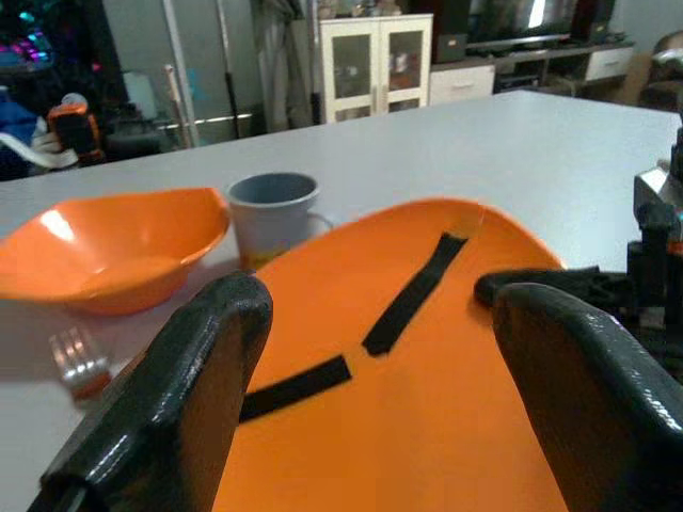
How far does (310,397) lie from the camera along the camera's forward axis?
7.97 inches

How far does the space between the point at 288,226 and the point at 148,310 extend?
131 mm

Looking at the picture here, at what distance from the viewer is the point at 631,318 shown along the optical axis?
0.190 m

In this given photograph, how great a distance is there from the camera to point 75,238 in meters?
0.398

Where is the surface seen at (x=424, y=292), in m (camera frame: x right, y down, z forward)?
(0.043, 0.019, 0.241)

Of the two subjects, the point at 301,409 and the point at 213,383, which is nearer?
the point at 213,383

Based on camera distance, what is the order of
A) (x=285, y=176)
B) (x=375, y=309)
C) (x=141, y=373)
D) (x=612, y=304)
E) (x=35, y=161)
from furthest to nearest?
(x=35, y=161)
(x=285, y=176)
(x=375, y=309)
(x=612, y=304)
(x=141, y=373)

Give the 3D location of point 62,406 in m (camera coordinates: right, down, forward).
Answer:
(-0.175, 0.092, 0.267)

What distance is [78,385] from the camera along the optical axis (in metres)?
0.270

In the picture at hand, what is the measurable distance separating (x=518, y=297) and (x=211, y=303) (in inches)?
2.47

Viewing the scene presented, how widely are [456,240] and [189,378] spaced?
21.9cm

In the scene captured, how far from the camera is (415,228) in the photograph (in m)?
0.271

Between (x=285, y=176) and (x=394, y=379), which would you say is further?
(x=285, y=176)

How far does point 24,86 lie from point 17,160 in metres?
0.215

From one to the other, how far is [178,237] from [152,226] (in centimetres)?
3.2

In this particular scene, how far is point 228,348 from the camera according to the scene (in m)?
0.075

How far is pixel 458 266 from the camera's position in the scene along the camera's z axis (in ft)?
0.815

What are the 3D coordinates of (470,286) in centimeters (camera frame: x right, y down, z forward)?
(6.7, 1.5, 23.4)

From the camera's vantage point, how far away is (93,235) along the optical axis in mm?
407

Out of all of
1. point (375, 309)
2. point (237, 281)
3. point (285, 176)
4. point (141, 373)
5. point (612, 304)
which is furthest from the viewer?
point (285, 176)

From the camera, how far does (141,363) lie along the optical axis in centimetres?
6.3

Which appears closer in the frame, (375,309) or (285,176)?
(375,309)

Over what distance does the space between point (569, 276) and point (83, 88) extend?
1033 millimetres
